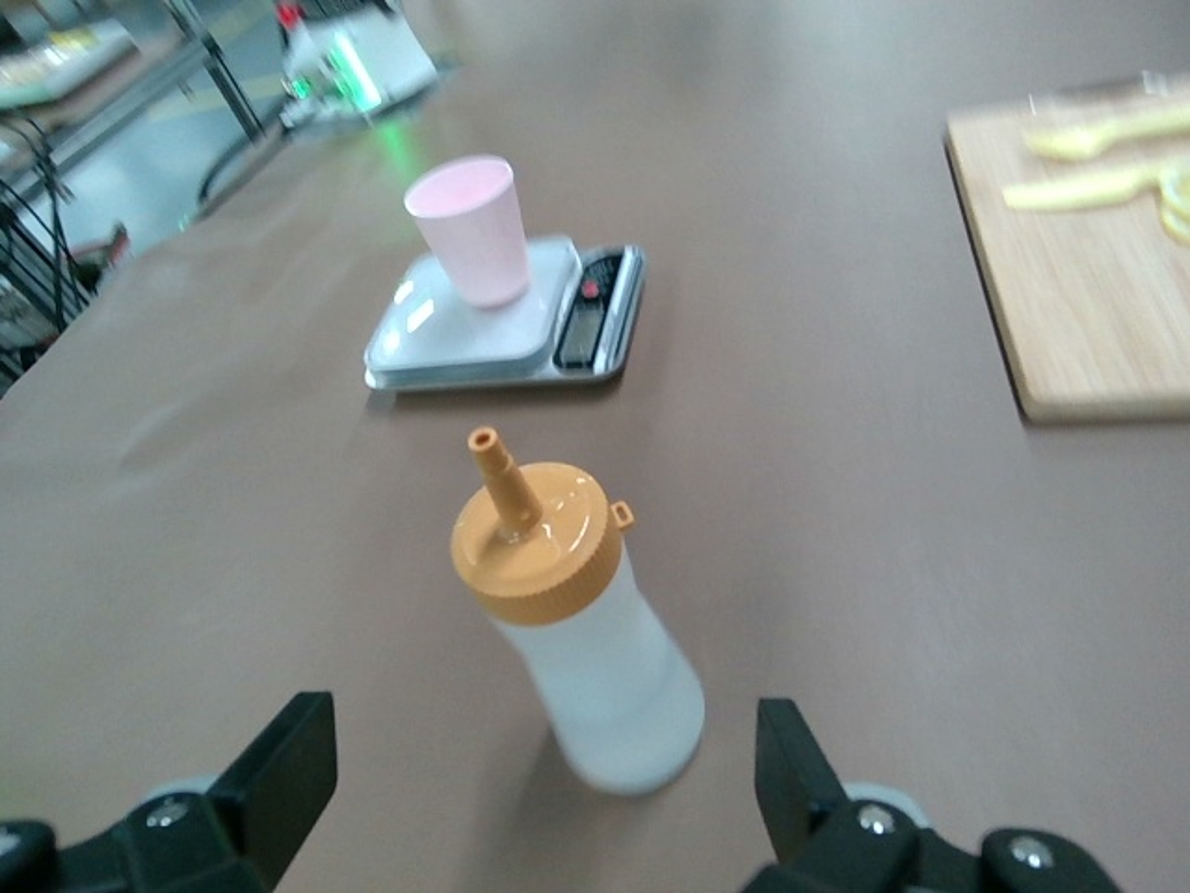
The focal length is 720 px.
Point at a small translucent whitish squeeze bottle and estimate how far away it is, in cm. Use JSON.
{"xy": [540, 553], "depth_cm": 21.7}
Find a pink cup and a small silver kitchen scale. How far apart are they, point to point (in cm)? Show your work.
Pink cup: at (465, 205), depth ≈ 50.6 cm
Small silver kitchen scale: at (564, 333), depth ≈ 51.6 cm
Offset across the image ≈ 11.3 cm
Depth offset = 51.6 - 50.6 = 1.0 cm
Distance = √(offset across the image² + depth offset²) = √(11.3² + 1.0²) = 11.3 cm
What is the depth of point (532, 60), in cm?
97.5
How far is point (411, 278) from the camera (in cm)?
59.2
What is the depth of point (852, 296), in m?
0.50
